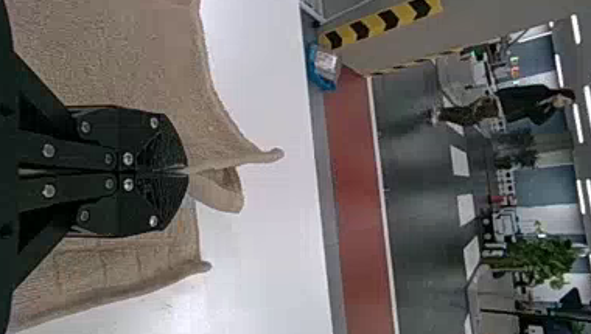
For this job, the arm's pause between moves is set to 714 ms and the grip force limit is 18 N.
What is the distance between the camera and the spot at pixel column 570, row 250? 7.84 m
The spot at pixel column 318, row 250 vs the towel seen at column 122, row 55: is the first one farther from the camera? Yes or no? yes
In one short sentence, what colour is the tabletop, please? The tabletop is white.
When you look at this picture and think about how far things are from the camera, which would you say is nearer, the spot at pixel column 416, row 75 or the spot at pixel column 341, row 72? the spot at pixel column 341, row 72
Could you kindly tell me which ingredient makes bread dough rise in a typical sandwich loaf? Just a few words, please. Yeast
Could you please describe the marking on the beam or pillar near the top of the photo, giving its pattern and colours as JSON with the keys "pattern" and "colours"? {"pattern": "diagonal stripes", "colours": ["black", "yellow"]}
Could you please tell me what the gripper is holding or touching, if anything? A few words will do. A brown cloth
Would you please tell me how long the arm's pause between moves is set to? 714 ms
